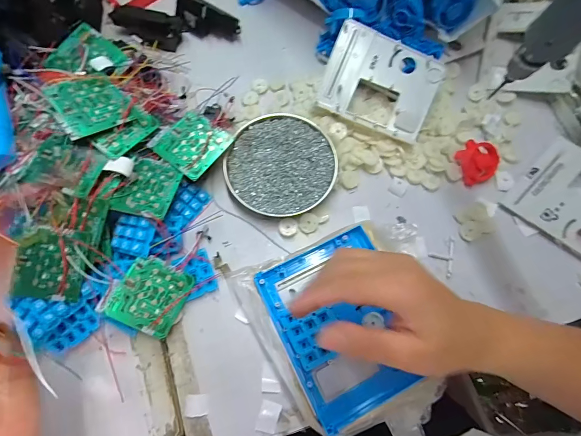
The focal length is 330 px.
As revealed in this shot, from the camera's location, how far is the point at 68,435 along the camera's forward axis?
33.6 cm

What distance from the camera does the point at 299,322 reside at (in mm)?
338

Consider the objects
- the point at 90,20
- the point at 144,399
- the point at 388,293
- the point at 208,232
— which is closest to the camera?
the point at 388,293

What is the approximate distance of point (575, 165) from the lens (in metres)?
0.415

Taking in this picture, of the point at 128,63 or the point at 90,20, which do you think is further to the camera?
the point at 90,20

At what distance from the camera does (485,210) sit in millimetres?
420

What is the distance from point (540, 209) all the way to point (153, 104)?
0.494m

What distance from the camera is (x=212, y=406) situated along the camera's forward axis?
1.160ft

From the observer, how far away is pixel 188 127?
40.5 cm

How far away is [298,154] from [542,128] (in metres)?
0.328

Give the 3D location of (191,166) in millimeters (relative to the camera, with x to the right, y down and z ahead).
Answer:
(-115, -60, 389)

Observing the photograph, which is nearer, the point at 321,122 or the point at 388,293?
the point at 388,293

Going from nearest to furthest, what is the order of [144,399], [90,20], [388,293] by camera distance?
[388,293] < [144,399] < [90,20]

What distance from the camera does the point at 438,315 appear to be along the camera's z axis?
0.663ft

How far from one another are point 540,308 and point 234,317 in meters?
0.356

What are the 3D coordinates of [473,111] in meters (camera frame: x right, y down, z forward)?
(0.253, -0.147, 0.461)

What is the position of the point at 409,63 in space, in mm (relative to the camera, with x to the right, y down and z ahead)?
(153, -199, 430)

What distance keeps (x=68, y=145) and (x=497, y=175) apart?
521 millimetres

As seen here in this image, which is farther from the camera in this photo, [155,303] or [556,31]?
[155,303]

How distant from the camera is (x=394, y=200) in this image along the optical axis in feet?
1.400

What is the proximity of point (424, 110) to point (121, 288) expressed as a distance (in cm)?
41.6

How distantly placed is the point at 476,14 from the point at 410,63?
10.1 centimetres

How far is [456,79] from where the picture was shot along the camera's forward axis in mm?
482
